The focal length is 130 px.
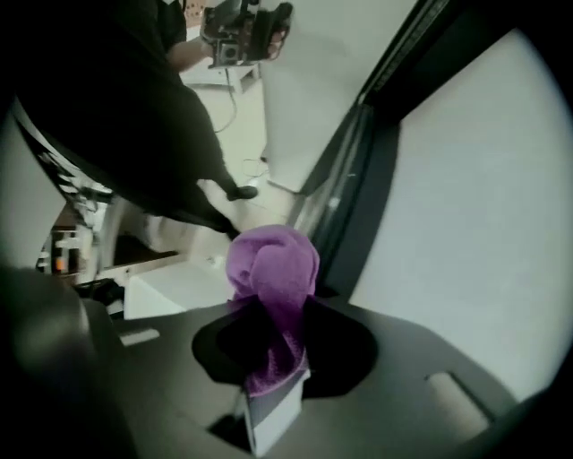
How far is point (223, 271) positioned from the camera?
1.005m

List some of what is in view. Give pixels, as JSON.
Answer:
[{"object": "purple cloth", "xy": [273, 264]}]

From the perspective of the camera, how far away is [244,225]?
3.259 feet

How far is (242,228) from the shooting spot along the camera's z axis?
99.3 cm
